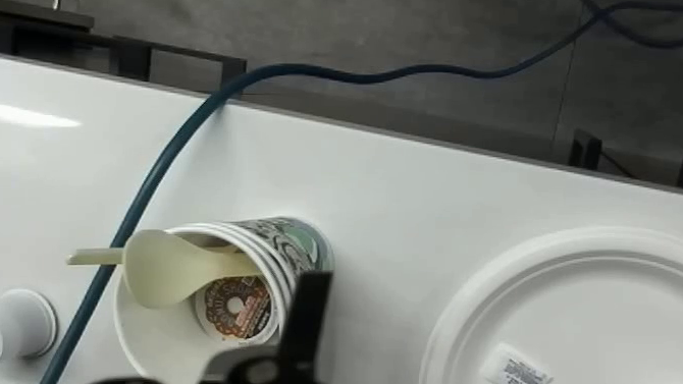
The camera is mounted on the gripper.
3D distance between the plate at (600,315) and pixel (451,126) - 96.8 centimeters
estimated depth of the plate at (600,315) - 44.6 centimeters
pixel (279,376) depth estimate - 11.5 centimeters
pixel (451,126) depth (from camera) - 139.2 centimeters
